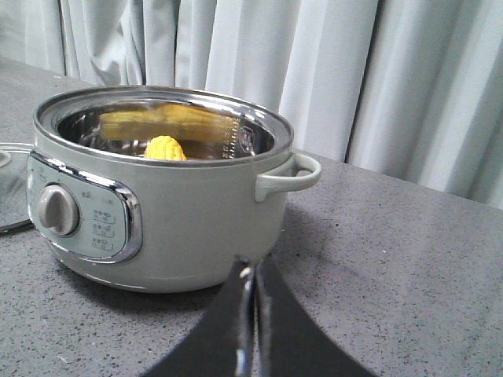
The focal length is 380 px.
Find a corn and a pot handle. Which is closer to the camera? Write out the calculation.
Corn: pixel (163, 147), depth ≈ 41.6 cm
Pot handle: pixel (271, 181), depth ≈ 30.6 cm
Comparison: 30.6 < 41.6
Closer to the camera: pot handle
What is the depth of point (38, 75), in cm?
97.9
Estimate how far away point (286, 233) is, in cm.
46.2
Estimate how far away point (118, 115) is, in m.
0.45
